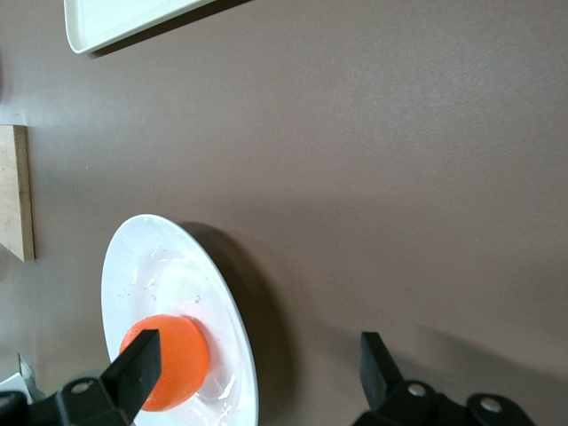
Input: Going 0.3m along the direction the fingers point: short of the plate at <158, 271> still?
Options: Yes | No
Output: No
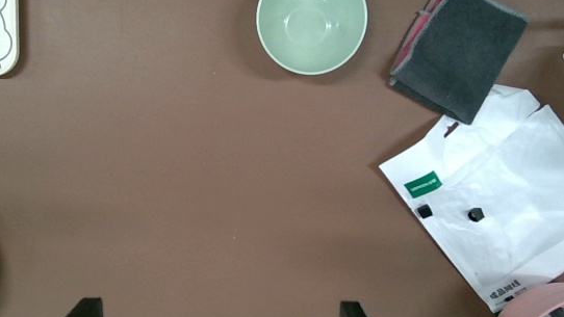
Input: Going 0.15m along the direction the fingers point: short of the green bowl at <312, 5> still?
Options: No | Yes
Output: Yes
